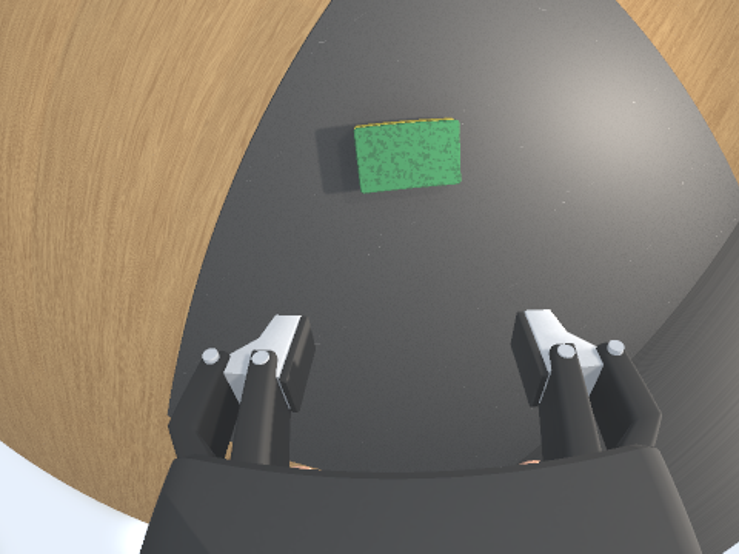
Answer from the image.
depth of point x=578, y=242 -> Around 0.459m
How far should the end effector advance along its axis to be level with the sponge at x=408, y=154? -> Around 0.277m
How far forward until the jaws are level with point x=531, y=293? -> Around 0.317m
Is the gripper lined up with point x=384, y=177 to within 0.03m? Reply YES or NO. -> NO
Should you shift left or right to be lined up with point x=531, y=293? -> Right
